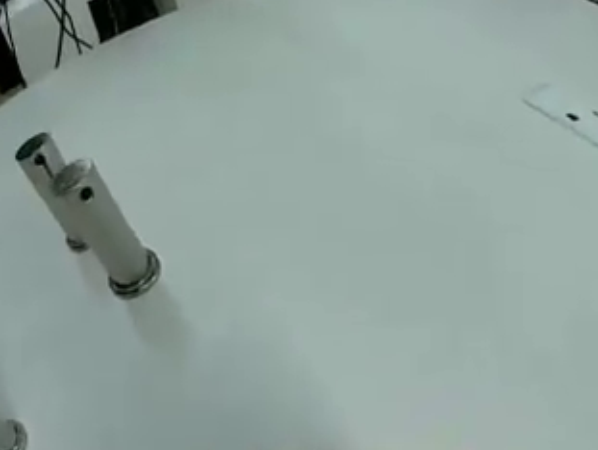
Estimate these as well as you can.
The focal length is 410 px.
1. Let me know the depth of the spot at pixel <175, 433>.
129mm.
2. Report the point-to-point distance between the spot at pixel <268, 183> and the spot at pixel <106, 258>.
92mm.
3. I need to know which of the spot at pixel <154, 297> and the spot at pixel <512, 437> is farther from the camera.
The spot at pixel <154, 297>.
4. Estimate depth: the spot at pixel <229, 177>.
221mm.
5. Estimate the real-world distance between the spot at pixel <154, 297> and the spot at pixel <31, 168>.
85mm.
